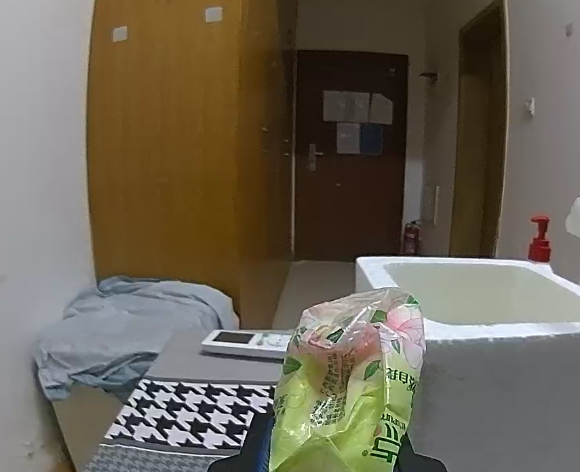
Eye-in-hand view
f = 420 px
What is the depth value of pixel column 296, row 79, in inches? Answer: 150 inches.
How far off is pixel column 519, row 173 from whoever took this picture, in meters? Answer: 1.85 meters.
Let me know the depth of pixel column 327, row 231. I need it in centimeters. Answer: 404 centimeters.
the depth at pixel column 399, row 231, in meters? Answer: 3.98 meters.
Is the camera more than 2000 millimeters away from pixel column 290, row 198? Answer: Yes.
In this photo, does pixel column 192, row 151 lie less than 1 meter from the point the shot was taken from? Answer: No.
